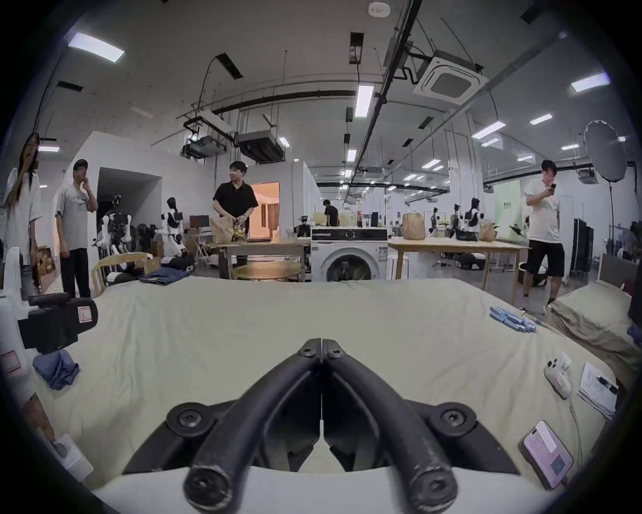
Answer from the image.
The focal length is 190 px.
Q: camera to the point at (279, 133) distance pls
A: The camera sees the point at (279, 133) at a depth of 6.8 m.
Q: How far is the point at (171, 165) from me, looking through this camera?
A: The point at (171, 165) has a depth from the camera of 3.7 m.
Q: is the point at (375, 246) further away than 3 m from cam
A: nope
